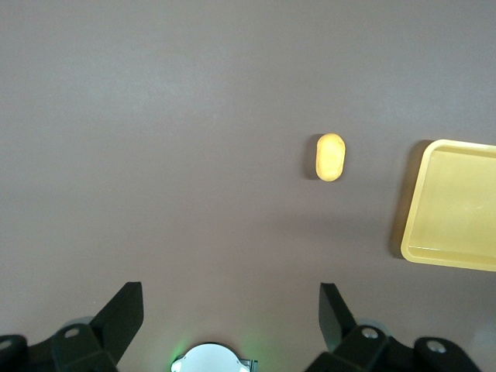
[INFO] wrist-cam fingertip alignment to the yellow potato: 15.9 cm to the right and 10.2 cm up.
[INFO] the yellow potato forward distance from tips along the gripper's axis: 40.2 cm.
